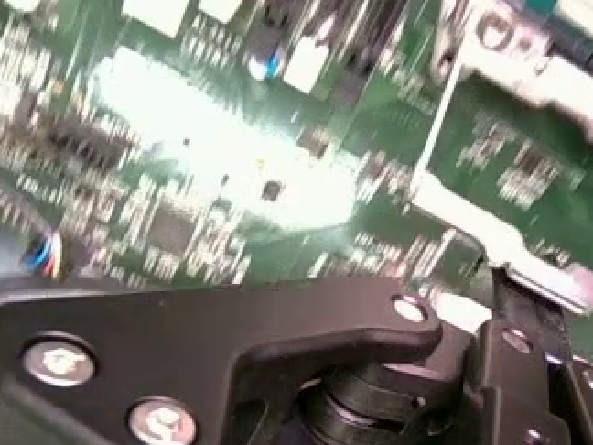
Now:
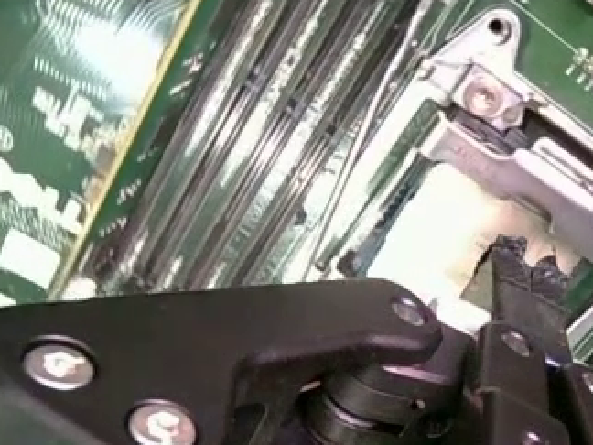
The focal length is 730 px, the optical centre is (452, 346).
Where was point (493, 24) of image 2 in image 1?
out of view
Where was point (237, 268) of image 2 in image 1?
out of view
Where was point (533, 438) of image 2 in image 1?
on the gripper
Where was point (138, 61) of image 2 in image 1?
out of view
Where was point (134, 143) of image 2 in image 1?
out of view
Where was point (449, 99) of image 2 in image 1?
out of view
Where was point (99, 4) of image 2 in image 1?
out of view
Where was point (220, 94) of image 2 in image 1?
out of view
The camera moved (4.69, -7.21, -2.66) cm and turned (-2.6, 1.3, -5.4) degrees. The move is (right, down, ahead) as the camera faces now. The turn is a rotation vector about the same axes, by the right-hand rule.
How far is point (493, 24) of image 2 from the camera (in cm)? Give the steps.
Match in image 1: out of view, so can't triangulate
Estimated depth ≈ 16.0 cm
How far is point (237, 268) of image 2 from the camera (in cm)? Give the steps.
Match in image 1: out of view, so can't triangulate
Estimated depth ≈ 18.7 cm
